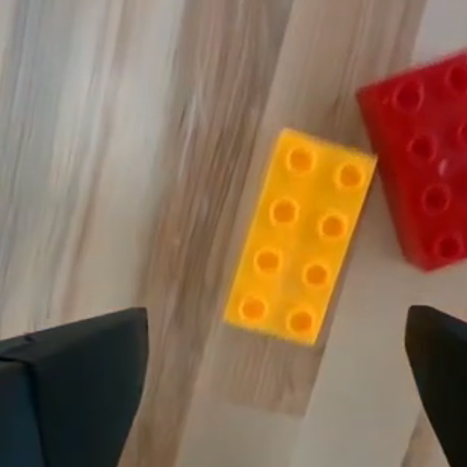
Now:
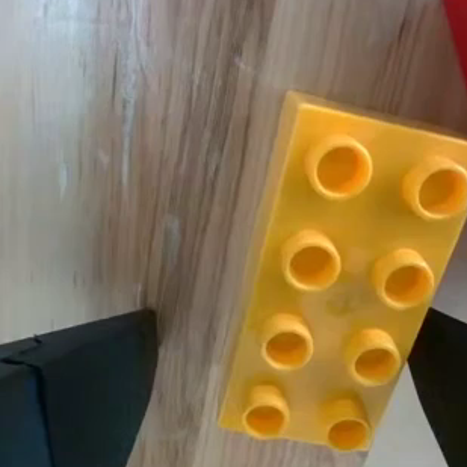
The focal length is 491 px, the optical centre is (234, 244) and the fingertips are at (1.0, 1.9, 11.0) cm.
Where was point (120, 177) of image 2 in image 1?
[178, 167]
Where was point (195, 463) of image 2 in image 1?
[198, 377]
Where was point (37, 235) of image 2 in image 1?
[125, 197]
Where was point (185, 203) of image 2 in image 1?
[213, 187]
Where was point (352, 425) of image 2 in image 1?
[304, 316]
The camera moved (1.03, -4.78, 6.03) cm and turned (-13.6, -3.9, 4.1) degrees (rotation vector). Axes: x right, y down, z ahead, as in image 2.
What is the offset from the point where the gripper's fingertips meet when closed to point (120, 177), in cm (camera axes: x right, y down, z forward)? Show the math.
Same point in image 1: (178, 167)
Lens distortion: small
With the camera's turn undone = (178, 167) rotated by (13.6, 3.9, -4.1) degrees = (199, 45)
Shift in y = 45 - 177 = -132 px
Pixels from centre = 45 - 244 = -199 px
Depth = (focal length * move down - pixels from centre * move ahead) / shift = (491 * (-4.78) - (-199) * 6.03) / (-132) = (-2346.98 - (-1199.97)) / (-132) = -1147.01 / (-132) = 8.7 cm
Right of the camera = (x - centre x) * depth / focal length = (120 - 234) * 8.7 / 491 = -2.0 cm
Down from the camera = (y - centre y) * depth / focal length = (177 - 244) * 8.7 / 491 = -1.2 cm
From the fingertips = (right, down, depth) - fingertips = (-2.0, -1.2, 8.7) - (1.0, 1.9, 11.0) = (-3.0, -3.1, -2.3) cm
Would the fingertips close on that exact spot? no
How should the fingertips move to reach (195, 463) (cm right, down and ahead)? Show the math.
Same point in image 1: (198, 377)
Lens distortion: small
With the camera's turn undone = (198, 377) rotated by (13.6, 3.9, -4.1) degrees = (237, 258)
Shift in y = 258 - 463 = -205 px
Pixels from centre = 258 - 244 = 14 px
Depth = (focal length * move down - pixels from centre * move ahead) / shift = (491 * (-4.78) - 14 * 6.03) / (-205) = (-2346.98 - 84.42) / (-205) = -2431.4 / (-205) = 11.9 cm
Right of the camera = (x - centre x) * depth / focal length = (195 - 234) * 11.9 / 491 = -0.9 cm
Down from the camera = (y - centre y) * depth / focal length = (463 - 244) * 11.9 / 491 = 5.3 cm
From the fingertips = (right, down, depth) - fingertips = (-0.9, 5.3, 11.9) - (1.0, 1.9, 11.0) = (-1.9, 3.4, 0.9) cm
Would the fingertips close on that exact spot? no
